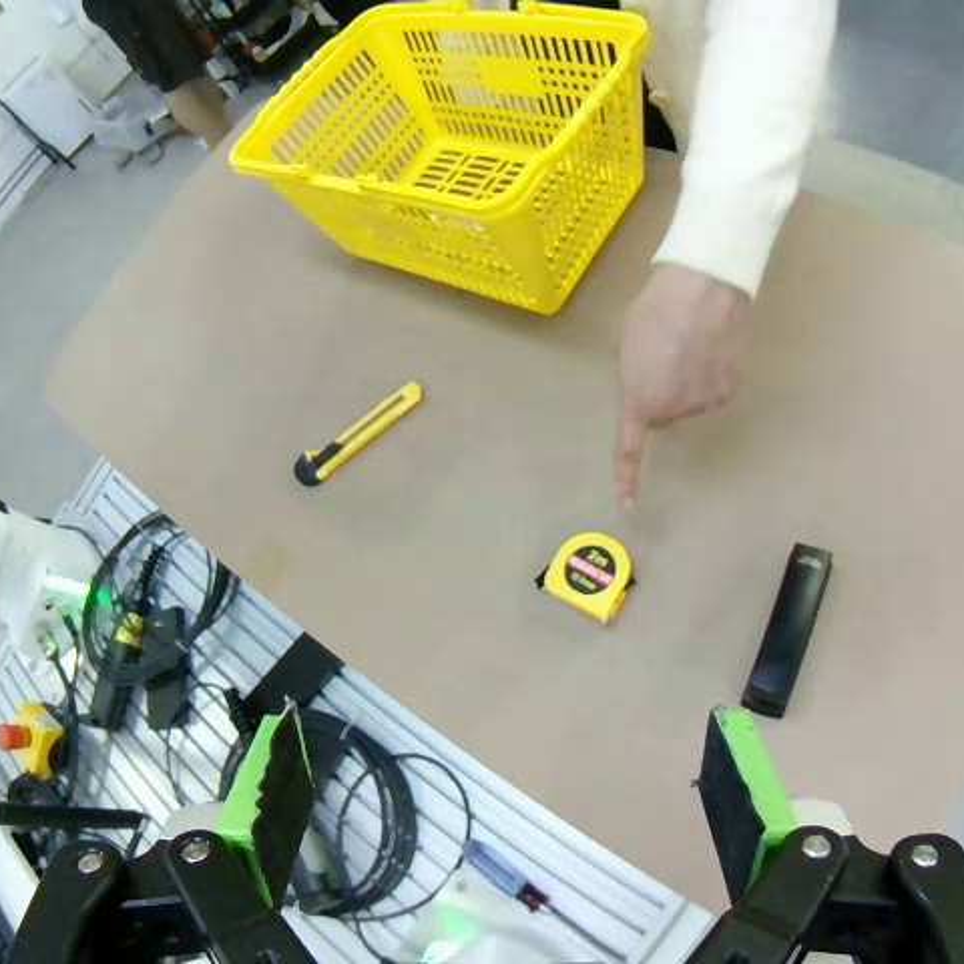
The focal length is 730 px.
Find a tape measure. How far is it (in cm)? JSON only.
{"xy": [591, 577], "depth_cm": 53.3}
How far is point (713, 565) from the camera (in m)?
0.529
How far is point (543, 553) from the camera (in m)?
0.579
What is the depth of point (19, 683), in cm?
92.1
